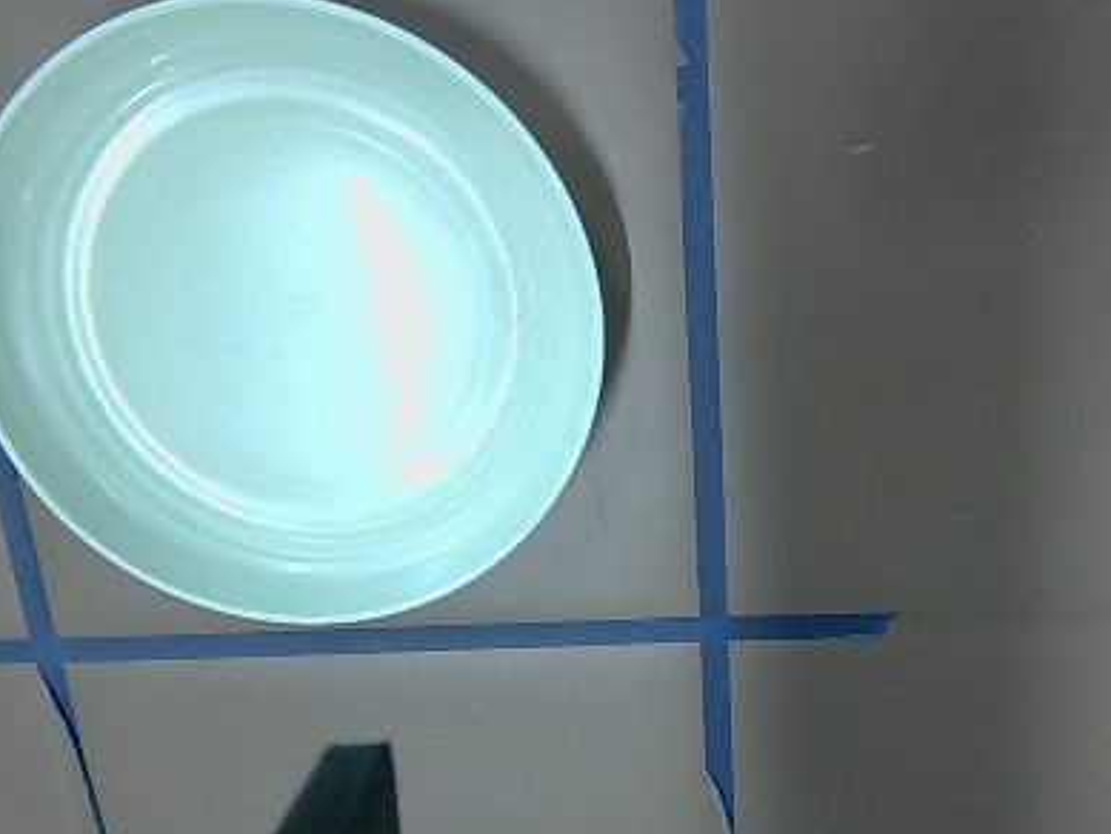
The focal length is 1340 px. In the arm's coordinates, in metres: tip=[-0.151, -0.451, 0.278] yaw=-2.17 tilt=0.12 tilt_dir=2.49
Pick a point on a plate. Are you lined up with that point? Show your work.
Plate: at (281, 295)
Going straight down, the gripper lands at: (758, 284)
Offset right in the picture ≈ -0.152 m
Offset up in the picture ≈ 0.001 m
Picture right, in the arm's axes = (cos(yaw), sin(yaw)) = (cos(-2.17), sin(-2.17)) = (-0.564, -0.826)
Picture up, in the arm's axes = (-sin(yaw), cos(yaw)) = (0.826, -0.564)
Move = offset right × picture right + offset up × picture up = -0.152 × (-0.564, -0.826) + 0.001 × (0.826, -0.564) = (0.087, 0.125) m
Goal = tip + move = (-0.151, -0.451) + (0.087, 0.125) = (-0.064, -0.326) m
Length of the move = √(0.087² + 0.125²) = 0.152 m
Lined up (within 0.02 m)? 0.152 ≥ 0.02, so no
